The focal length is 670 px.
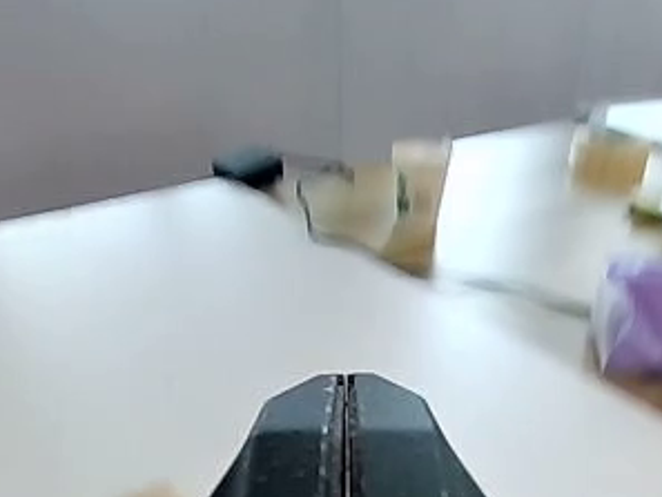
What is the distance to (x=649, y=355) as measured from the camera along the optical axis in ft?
1.705

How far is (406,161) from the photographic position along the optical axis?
2.737ft

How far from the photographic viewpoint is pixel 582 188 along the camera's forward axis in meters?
1.013

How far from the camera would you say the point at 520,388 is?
0.508 m

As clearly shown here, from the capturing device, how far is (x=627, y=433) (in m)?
0.452

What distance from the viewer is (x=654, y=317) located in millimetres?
525

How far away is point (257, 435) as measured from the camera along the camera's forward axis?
0.077 m

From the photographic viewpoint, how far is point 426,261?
0.770 metres

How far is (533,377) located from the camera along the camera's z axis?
521 millimetres
